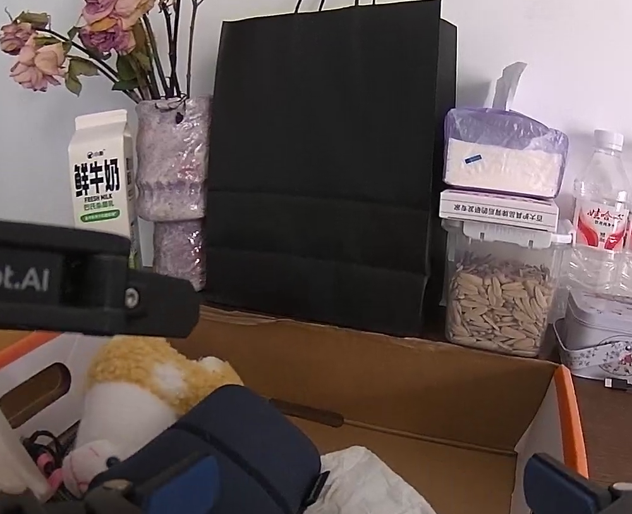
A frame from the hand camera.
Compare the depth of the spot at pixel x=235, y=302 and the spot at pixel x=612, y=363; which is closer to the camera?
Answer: The spot at pixel x=612, y=363 is nearer the lens.
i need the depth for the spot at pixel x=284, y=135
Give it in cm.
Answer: Maybe 47 centimetres.
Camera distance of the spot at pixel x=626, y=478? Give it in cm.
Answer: I'd say 23 centimetres.
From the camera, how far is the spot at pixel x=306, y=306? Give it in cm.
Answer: It's roughly 49 centimetres from the lens.
